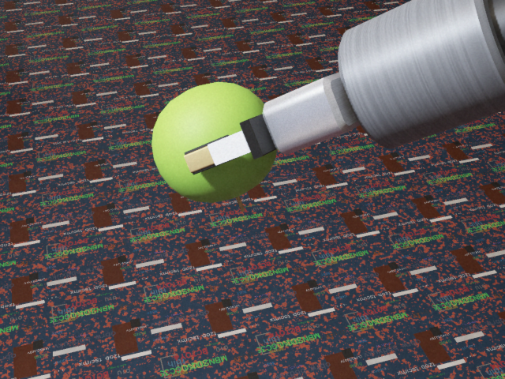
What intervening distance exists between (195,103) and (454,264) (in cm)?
152.8

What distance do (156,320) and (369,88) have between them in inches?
54.42

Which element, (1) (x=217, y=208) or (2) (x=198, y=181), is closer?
(2) (x=198, y=181)

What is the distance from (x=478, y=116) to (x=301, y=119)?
8.3 centimetres

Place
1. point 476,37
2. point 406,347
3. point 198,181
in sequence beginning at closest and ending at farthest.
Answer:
point 476,37
point 198,181
point 406,347

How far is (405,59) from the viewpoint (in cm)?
30.5

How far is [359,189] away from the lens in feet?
6.624

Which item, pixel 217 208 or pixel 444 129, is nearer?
pixel 444 129

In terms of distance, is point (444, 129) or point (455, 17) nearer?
point (455, 17)

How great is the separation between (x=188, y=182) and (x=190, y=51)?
94.58 inches

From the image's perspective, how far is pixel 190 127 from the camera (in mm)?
371

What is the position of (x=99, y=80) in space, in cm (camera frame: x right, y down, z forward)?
(-57.9, -40.9, 251.9)

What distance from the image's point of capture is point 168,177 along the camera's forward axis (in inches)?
15.33

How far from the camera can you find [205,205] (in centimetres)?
195.4

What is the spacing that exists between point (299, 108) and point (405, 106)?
0.050m

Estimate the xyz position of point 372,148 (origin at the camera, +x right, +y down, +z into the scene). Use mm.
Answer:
(391, -133, 2184)

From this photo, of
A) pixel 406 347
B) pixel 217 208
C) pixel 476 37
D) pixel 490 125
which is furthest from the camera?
pixel 490 125

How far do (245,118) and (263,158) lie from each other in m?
0.026

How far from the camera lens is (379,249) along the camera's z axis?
1816 millimetres

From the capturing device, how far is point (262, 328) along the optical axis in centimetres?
160.1

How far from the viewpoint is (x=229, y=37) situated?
2.810 m

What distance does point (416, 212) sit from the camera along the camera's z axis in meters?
1.938

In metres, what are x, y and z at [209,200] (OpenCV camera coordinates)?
(-0.025, 0.007, 0.396)
